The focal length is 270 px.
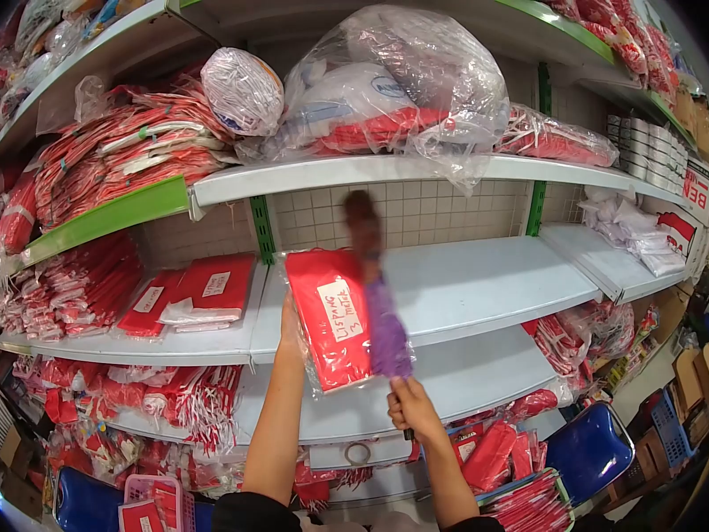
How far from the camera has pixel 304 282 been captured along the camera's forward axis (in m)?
0.46

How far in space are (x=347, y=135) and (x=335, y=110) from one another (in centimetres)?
3.4

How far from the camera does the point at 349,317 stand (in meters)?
0.47

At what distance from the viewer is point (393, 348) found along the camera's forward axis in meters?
0.41

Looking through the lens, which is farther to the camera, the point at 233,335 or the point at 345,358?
the point at 233,335

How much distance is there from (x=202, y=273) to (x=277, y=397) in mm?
404

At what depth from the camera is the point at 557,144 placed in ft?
1.18

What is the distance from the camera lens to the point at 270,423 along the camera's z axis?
1.078 ft

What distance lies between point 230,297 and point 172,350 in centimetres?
16.9

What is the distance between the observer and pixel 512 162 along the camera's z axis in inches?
13.08

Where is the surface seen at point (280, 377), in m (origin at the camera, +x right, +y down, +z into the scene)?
(-0.113, 0.171, 0.383)

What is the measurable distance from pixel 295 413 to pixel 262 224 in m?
0.48

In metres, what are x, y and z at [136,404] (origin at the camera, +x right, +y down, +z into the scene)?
(-0.693, 0.444, 0.576)

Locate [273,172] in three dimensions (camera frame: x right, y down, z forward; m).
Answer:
(-0.094, -0.110, 0.297)

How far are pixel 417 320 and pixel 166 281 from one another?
0.63m

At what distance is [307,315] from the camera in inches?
17.45

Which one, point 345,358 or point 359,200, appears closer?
point 345,358

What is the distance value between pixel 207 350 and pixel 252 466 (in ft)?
0.83

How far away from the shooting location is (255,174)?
0.961 feet

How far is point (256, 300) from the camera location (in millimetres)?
586
